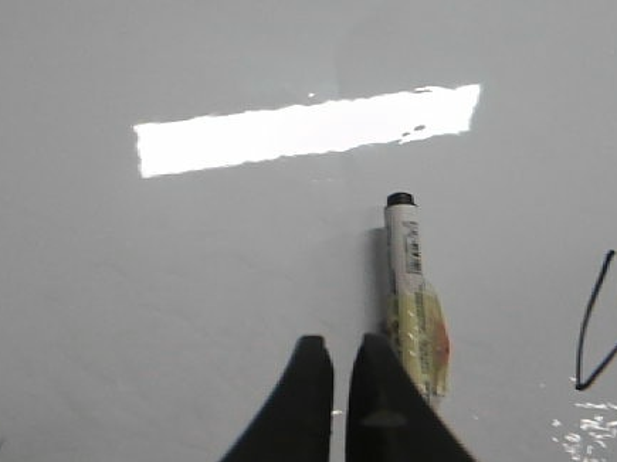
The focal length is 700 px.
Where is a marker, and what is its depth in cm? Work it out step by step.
Location: (416, 325)
Endpoints: (387, 205), (434, 405)
Size in pixels = √((434 − 387)² + (405 − 205)²) = 205 px
Actual size ≈ 9.2 cm
Depth = focal length × actual size / size in pixels = 700 × 9.2 / 205 = 31.4 cm
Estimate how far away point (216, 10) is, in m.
0.365
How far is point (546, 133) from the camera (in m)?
0.388
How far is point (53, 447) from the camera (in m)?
0.280
